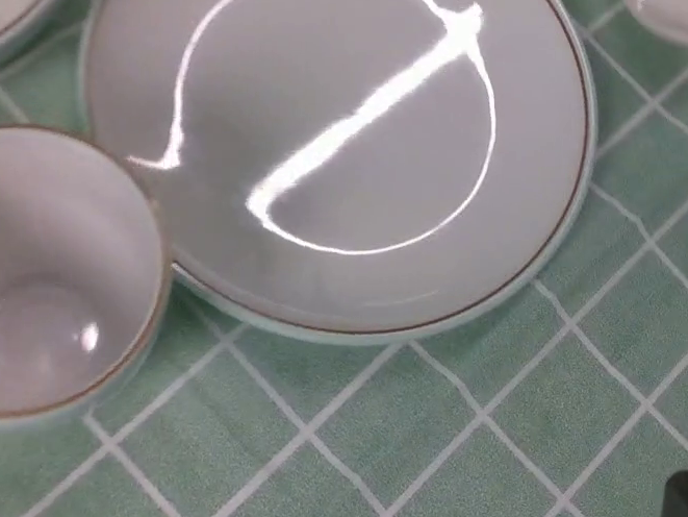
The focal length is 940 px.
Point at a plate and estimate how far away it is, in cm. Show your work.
Pixel: (336, 84)
Edges: (92, 130), (594, 130)
Apparent size = 594 − 92 = 502 px
Physical size ≈ 17.8 cm
Depth = focal length × physical size ÷ apparent size = 940 × 17.8 ÷ 502 = 33.3 cm
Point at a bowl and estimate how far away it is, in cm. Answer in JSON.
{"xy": [13, 267], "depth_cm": 30.2}
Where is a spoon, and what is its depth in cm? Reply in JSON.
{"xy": [684, 11], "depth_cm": 38.9}
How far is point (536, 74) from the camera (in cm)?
35.6
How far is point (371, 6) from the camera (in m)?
0.357
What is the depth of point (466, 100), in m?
0.354
